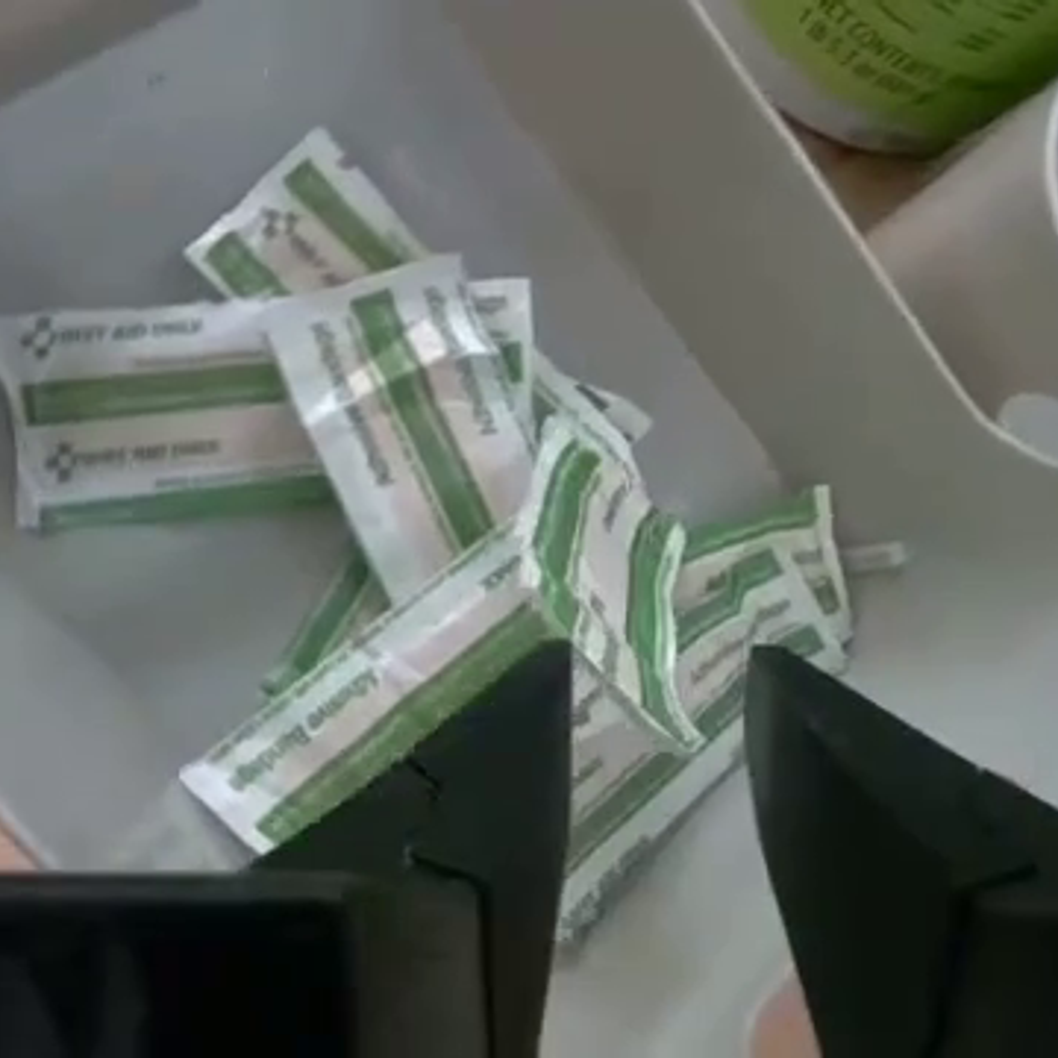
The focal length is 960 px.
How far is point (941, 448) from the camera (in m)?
0.163
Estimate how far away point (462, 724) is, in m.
0.083
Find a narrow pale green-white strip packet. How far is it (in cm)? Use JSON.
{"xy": [315, 233], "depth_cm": 16.8}
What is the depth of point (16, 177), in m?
0.156
